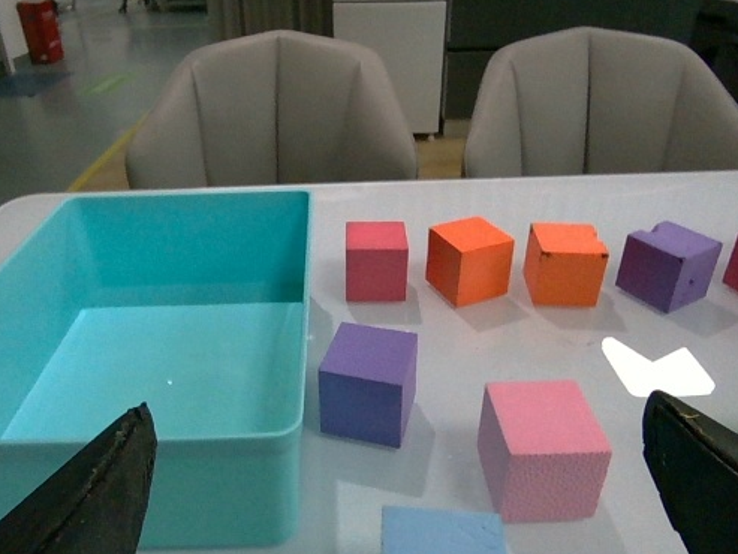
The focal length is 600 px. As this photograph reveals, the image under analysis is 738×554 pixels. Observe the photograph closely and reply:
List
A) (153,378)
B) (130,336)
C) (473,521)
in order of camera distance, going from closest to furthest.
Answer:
(473,521), (153,378), (130,336)

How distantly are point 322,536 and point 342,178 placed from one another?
729 millimetres

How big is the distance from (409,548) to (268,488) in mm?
81

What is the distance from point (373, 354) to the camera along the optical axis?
418 millimetres

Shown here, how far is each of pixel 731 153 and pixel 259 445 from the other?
0.960 m

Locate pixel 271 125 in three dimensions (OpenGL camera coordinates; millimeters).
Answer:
(-173, 269, -1047)

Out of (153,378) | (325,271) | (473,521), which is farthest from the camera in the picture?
(325,271)

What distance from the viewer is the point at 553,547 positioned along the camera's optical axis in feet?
1.200

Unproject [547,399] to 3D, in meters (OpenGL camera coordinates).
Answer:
(0.110, -0.076, -0.381)

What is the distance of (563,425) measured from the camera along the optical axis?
361 millimetres

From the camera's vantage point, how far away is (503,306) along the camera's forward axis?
23.27 inches

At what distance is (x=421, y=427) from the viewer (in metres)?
0.450

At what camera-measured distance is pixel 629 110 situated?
104.4 cm

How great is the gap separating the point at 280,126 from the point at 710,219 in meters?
0.669

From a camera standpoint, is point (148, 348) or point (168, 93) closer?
point (148, 348)

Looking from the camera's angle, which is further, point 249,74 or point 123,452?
point 249,74

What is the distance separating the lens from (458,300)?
0.579m

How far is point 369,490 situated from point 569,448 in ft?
0.434

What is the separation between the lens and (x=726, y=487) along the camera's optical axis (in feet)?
0.277

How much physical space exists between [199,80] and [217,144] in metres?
0.114

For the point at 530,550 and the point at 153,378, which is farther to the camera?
the point at 153,378

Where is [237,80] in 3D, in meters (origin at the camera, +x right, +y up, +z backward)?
(-0.230, 0.344, -1.025)

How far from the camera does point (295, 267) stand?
0.609 metres
